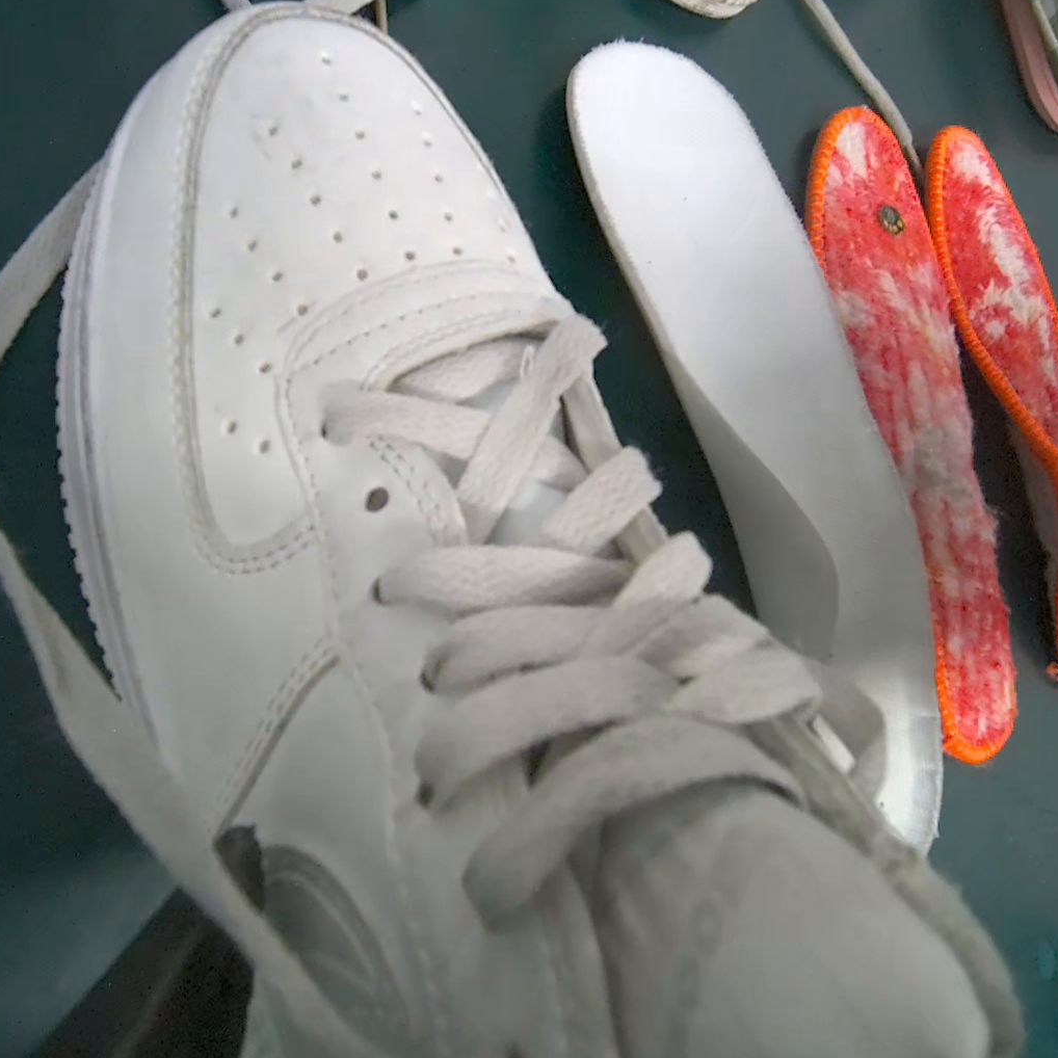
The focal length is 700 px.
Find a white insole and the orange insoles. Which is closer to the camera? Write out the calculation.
White insole: pixel (698, 312), depth ≈ 19.7 cm
Orange insoles: pixel (906, 395), depth ≈ 24.9 cm
Compare the depths: 19.7 < 24.9
Closer: white insole
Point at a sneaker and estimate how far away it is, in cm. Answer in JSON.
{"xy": [314, 333], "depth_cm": 11.8}
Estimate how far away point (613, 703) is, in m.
0.078
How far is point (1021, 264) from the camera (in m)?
0.305
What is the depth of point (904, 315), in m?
0.257
